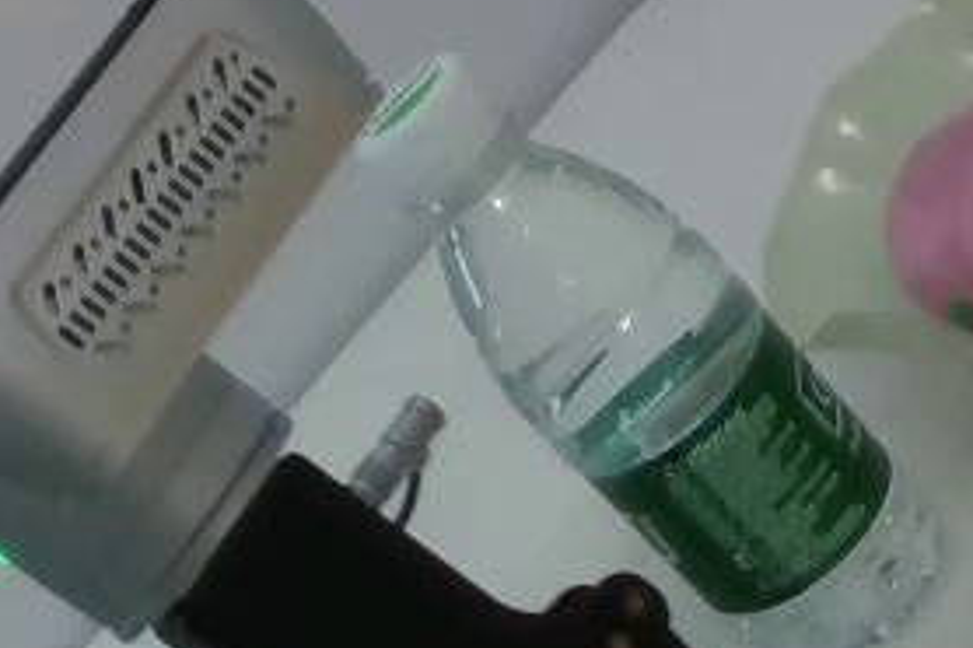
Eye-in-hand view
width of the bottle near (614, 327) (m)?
0.059 meters.
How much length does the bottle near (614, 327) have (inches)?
7.2 inches.
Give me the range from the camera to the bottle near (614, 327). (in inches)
19.3 inches.
